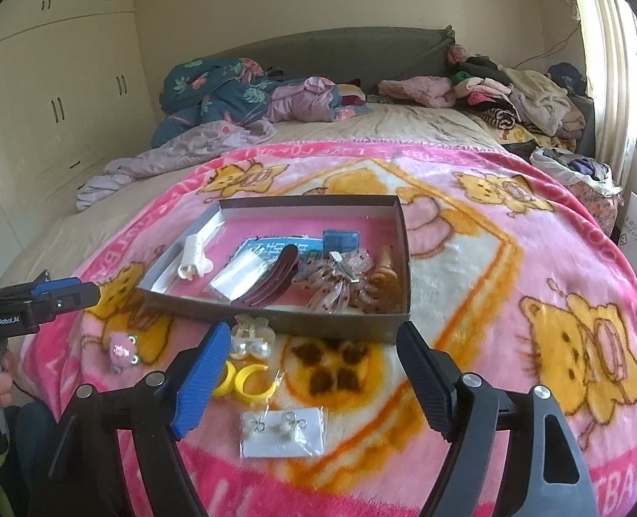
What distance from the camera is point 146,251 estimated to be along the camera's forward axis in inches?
15.57

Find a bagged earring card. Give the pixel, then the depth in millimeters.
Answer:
[284, 433], 173 millimeters

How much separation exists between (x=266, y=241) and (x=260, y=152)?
440 mm

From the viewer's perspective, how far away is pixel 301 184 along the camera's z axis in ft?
1.713

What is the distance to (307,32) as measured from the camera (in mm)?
1545

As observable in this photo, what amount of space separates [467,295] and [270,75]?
2.010 meters

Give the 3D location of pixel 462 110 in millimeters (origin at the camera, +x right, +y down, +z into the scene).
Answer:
(881, -900, 1291)

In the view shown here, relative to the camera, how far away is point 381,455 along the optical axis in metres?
0.157

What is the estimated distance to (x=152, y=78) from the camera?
6.365ft

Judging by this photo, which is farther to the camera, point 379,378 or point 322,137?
point 322,137

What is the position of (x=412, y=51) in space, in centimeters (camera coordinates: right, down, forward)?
(67.5, -145.6, 140.3)

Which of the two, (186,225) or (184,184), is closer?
(186,225)

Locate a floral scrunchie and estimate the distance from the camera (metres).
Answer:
(338, 282), 0.259 metres

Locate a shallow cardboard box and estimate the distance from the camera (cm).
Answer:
(280, 317), 22.9 cm

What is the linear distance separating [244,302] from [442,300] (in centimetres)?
20.6

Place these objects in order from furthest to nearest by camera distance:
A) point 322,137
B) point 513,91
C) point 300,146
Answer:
point 513,91, point 322,137, point 300,146

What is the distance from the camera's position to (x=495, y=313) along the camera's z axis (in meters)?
0.229

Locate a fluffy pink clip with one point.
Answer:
[123, 348]

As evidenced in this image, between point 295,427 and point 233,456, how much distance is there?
0.198 ft

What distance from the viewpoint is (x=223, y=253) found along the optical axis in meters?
0.367

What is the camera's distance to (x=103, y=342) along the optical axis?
0.815ft
